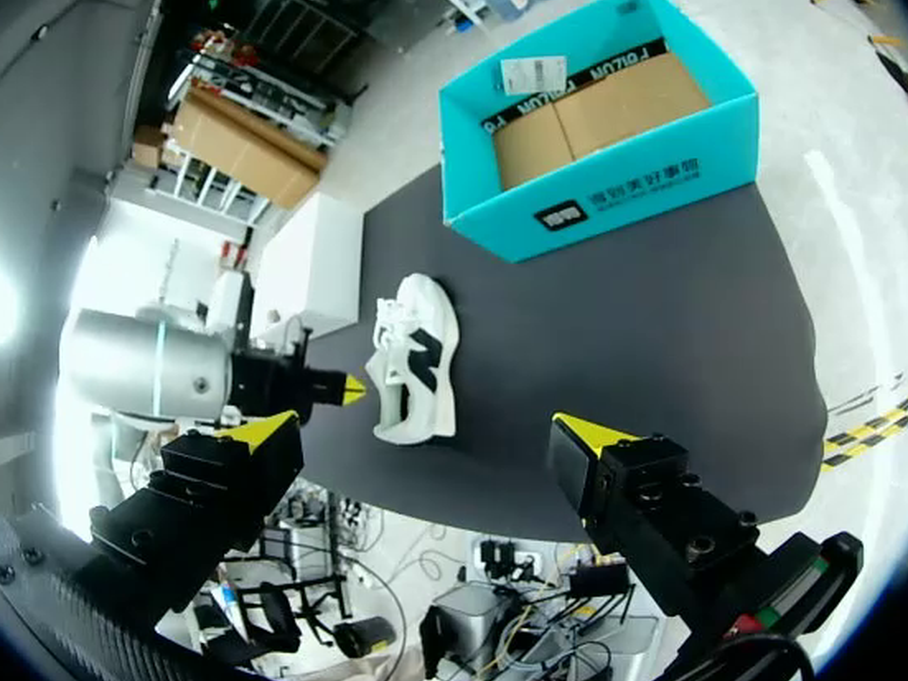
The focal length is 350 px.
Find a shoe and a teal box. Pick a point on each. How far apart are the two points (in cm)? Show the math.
Shoe: at (416, 328), depth: about 54.6 cm
Teal box: at (697, 155), depth: about 26.3 cm
Gap in the image plane: about 36.2 cm
Depth gap = 54.6 - 26.3 = 28.3 cm
Total distance = sqrt(gap in the image plane^2 + depth gap^2) = sqrt(36.2^2 + 28.3^2) = 45.9 cm
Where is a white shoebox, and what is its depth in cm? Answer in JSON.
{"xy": [310, 263], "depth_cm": 73.4}
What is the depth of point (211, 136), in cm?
278.5
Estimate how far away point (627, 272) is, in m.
0.395
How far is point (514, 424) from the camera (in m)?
0.456
